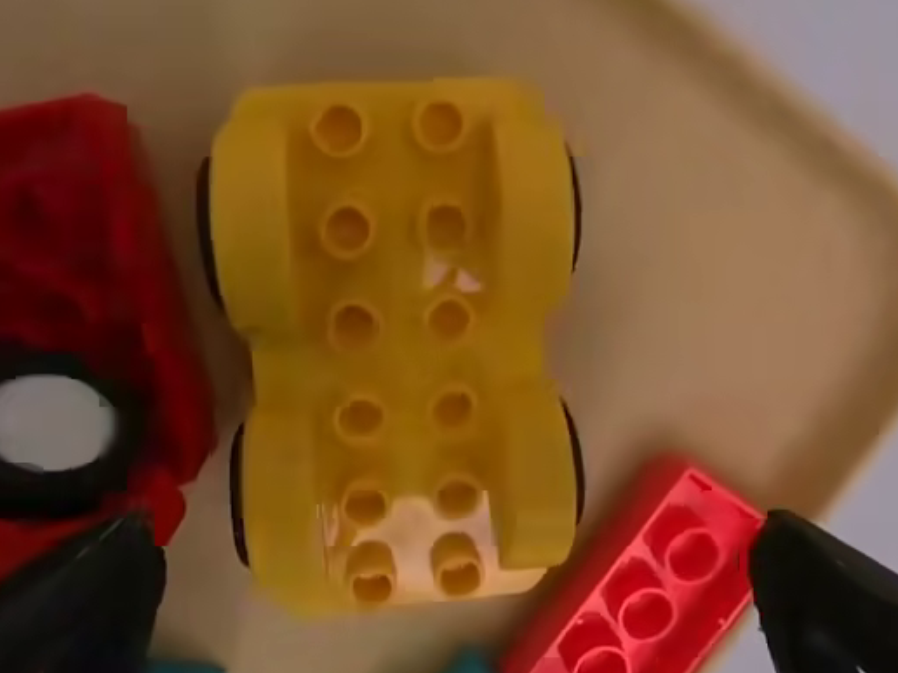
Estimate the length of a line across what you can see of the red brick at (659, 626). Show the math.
Actual size ≈ 3.3 cm
Opposite edges: (582, 568), (703, 659)
Size in pixels = √((703 - 582)² + (659 - 568)²) = 151 px
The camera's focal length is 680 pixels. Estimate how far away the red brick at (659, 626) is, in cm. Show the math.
Distance = focal length · actual size / size in pixels = 680 · 3.3 / 151 = 14.9 cm
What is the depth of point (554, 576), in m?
0.15
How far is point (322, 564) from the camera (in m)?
0.12
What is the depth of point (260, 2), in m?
0.13
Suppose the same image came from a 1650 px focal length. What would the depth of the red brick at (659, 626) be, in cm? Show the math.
Distance = focal length · actual size / size in pixels = 1650 · 3.3 / 151 = 36.1 cm
